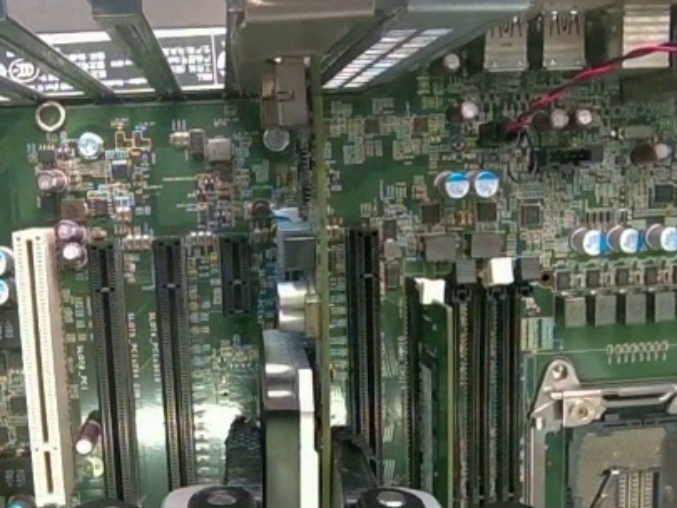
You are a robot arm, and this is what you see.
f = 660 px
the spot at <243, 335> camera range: 214 millimetres
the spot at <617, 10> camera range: 194 millimetres
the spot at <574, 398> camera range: 233 millimetres
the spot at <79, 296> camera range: 203 millimetres
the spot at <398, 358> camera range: 222 millimetres
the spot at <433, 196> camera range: 219 millimetres
